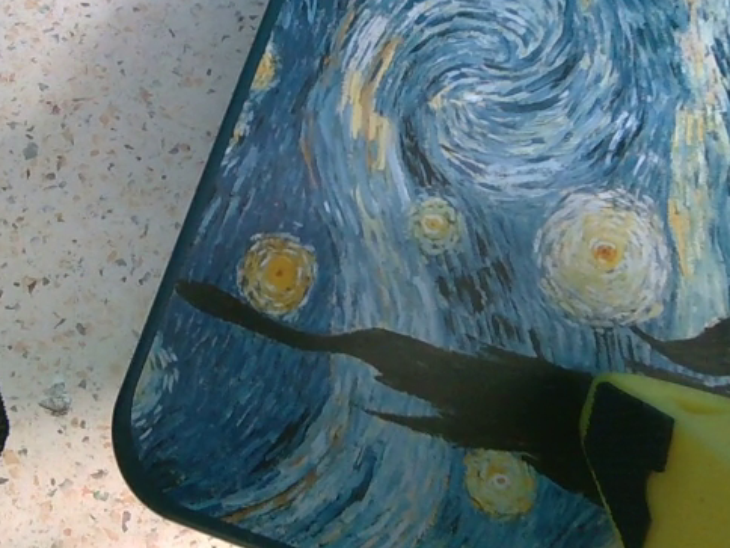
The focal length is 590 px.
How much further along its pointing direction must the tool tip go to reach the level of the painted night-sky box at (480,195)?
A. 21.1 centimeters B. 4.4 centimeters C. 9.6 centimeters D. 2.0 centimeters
D. 2.0 centimeters
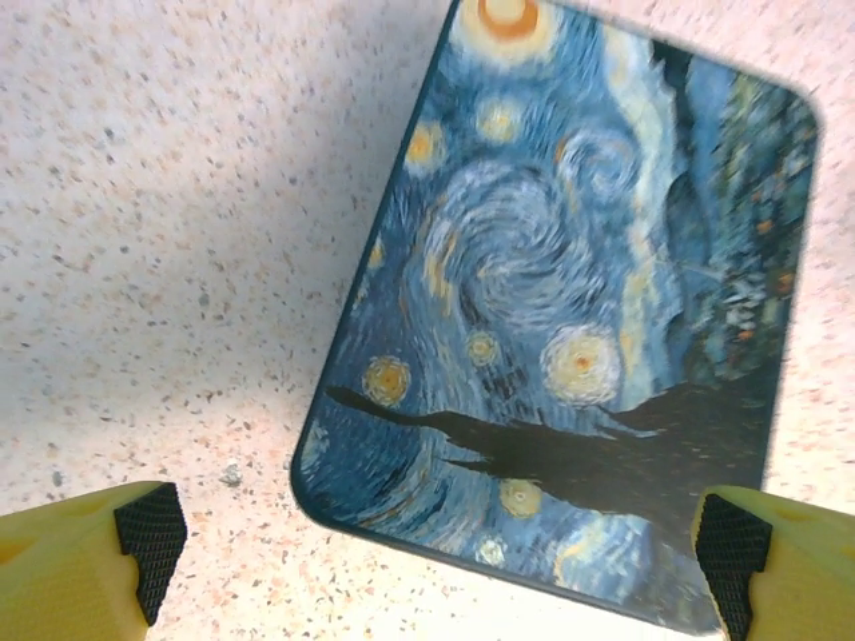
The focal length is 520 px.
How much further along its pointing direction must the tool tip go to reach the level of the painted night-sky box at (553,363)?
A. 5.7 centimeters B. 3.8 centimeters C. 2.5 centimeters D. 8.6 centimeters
A. 5.7 centimeters
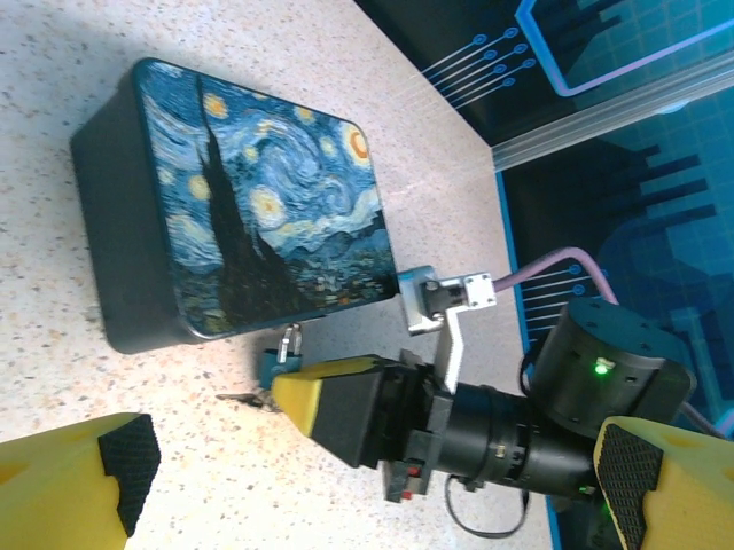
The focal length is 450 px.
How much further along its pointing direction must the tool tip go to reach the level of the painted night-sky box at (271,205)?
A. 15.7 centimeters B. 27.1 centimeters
A. 15.7 centimeters
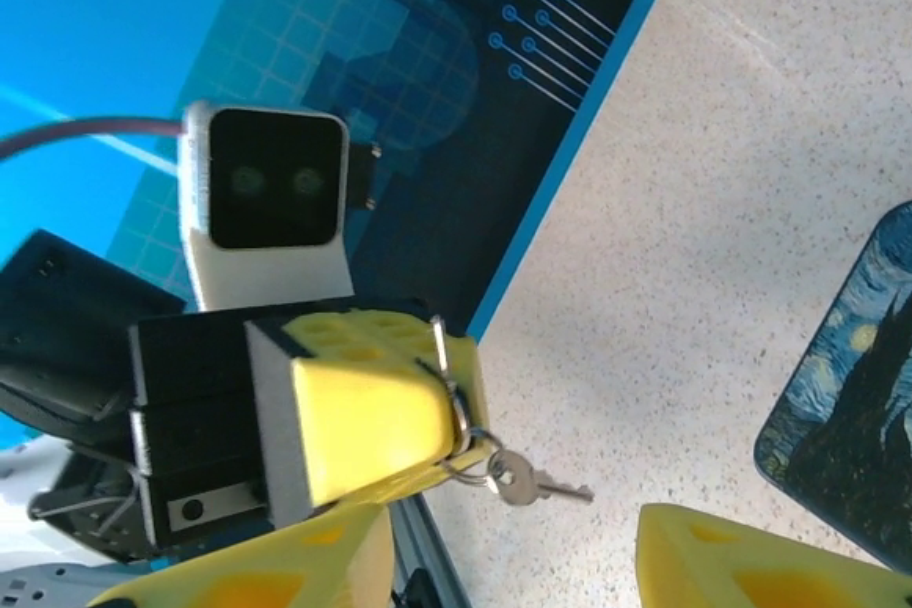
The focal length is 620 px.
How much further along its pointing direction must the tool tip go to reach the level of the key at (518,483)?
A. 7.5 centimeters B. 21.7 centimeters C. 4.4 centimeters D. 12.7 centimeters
C. 4.4 centimeters
